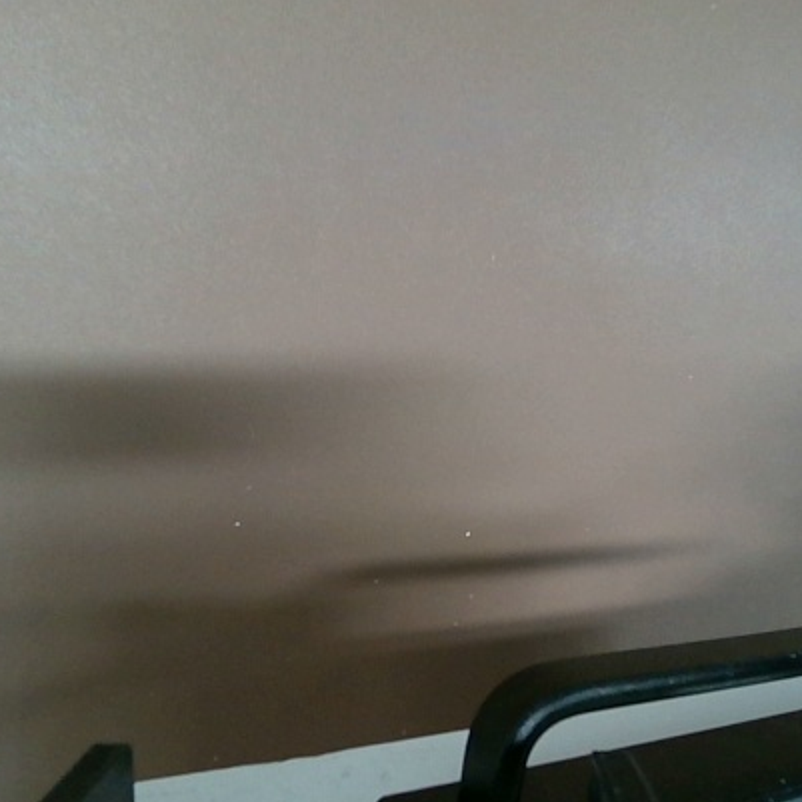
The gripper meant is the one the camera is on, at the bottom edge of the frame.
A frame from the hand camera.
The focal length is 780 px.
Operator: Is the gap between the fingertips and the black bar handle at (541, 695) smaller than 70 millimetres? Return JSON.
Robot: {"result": true}
